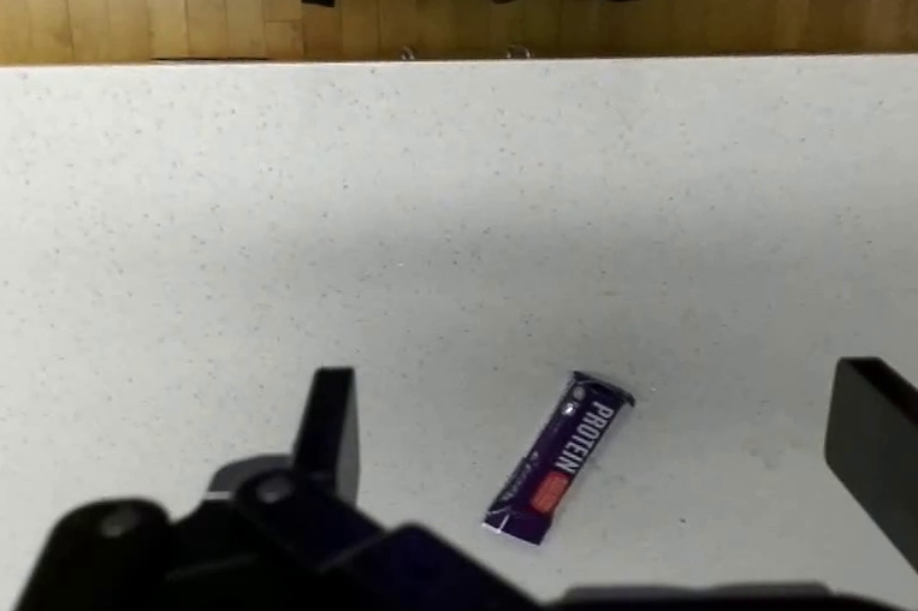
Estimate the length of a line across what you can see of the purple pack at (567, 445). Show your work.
Real size: about 13.8 cm
Opposite edges: (510, 536), (607, 383)
Apparent size = sqrt((607 - 510)^2 + (536 - 383)^2) = 181 px
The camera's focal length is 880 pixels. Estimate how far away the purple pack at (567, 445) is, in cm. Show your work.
Depth = focal length * real size / apparent size = 880 * 13.8 / 181 = 67.1 cm
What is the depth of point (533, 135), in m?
0.58
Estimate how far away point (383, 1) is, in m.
1.39
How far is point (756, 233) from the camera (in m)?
0.61
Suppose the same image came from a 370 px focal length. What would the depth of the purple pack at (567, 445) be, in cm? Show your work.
Depth = focal length * real size / apparent size = 370 * 13.8 / 181 = 28.2 cm
